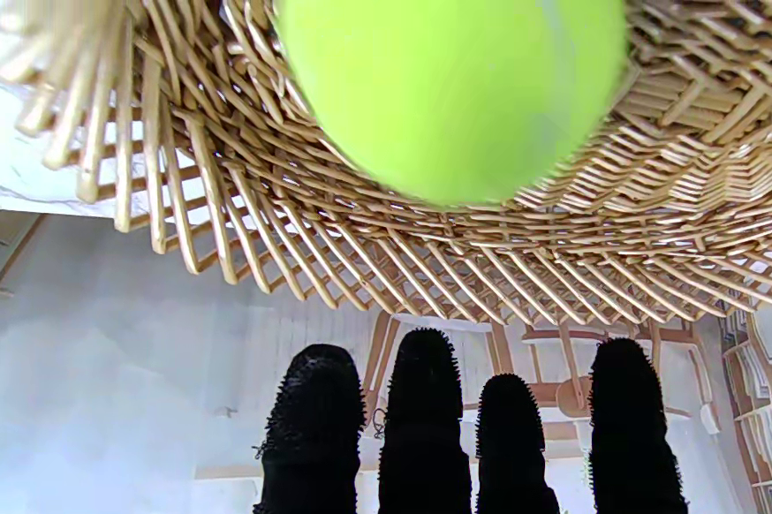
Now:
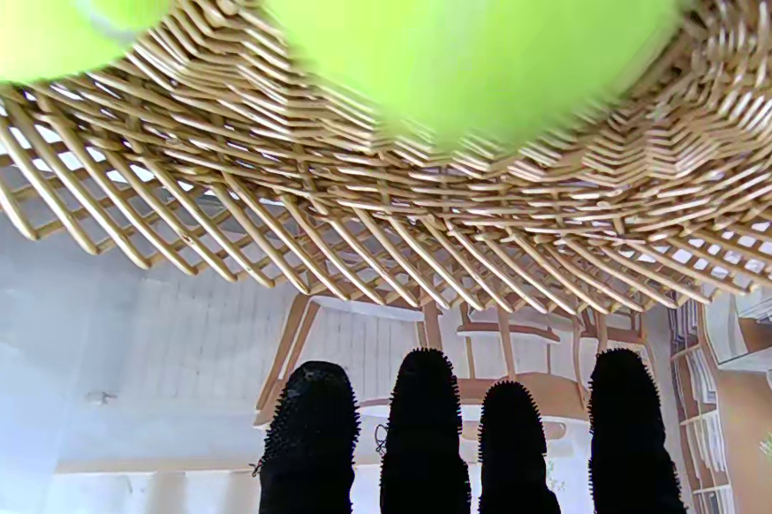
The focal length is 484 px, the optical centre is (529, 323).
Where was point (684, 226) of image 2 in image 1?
[759, 241]
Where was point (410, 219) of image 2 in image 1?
[524, 252]
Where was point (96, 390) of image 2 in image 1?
[222, 406]
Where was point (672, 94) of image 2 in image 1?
[755, 138]
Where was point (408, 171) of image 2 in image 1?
[522, 213]
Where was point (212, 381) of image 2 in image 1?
hidden
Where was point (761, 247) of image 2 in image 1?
out of view
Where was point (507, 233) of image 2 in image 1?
[603, 257]
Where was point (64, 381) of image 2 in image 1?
[195, 399]
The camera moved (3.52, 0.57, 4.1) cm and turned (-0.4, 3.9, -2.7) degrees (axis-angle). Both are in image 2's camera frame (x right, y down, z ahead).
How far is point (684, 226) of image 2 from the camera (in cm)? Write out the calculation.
Match in image 1: (759, 241)
Lens distortion: small
Without the rotation = (759, 241) rotated by (0.4, -3.9, 2.7) degrees = (724, 250)
Shift in x = 724 − 684 = 40 px
Pixels from centre = 724 − 529 = 195 px
Depth = (focal length × move right − pixels from centre × move ahead) / shift = (484 × 3.52 − 195 × 4.1) / 40 = (1703.68 − 799.5) / 40 = 904.18 / 40 = 22.6 cm
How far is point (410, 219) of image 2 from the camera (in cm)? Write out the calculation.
Match in image 1: (524, 252)
Lens distortion: small
Without the rotation = (524, 252) rotated by (0.4, -3.9, 2.7) degrees = (494, 247)
Shift in x = 494 − 410 = 84 px
Pixels from centre = 494 − 529 = -35 px
Depth = (focal length × move right − pixels from centre × move ahead) / shift = (484 × 3.52 − (-35) × 4.1) / 84 = (1703.68 − (-143.5)) / 84 = 1847.18 / 84 = 22.0 cm
